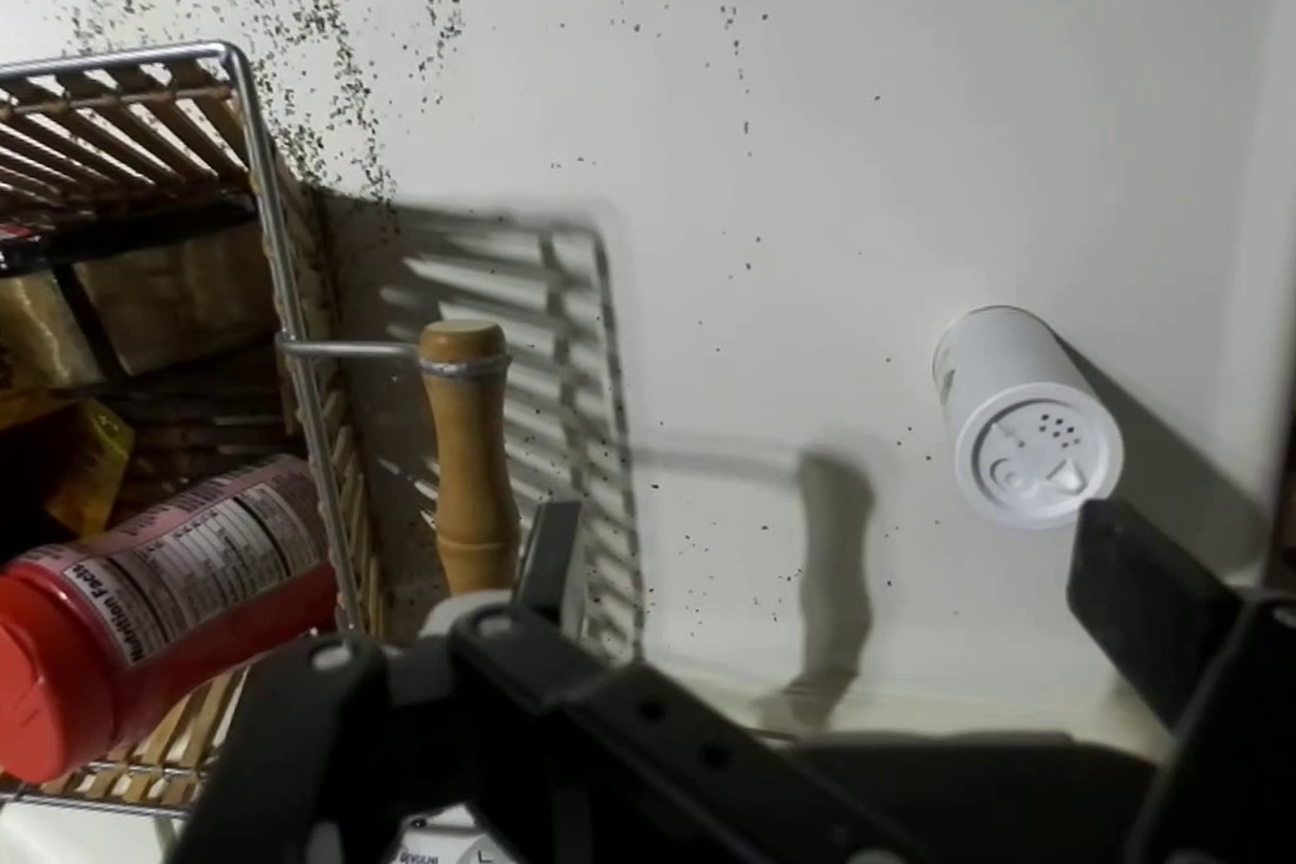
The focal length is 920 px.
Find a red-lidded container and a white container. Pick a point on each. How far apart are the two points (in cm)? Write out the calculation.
Red-lidded container: pixel (120, 616), depth ≈ 28.2 cm
White container: pixel (1030, 422), depth ≈ 23.7 cm
Gap in the image plane ≈ 26.9 cm
Depth gap = 28.2 − 23.7 = 4.5 cm
Straight-line distance = √(gap in the image plane² + depth gap²) = √(26.9² + 4.5²) = 27.3 cm
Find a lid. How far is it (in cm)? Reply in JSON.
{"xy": [14, 656], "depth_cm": 26.8}
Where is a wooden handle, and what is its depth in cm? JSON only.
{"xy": [475, 516], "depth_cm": 23.1}
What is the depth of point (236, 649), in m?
0.32
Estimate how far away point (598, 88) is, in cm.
31.8
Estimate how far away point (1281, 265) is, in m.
0.29
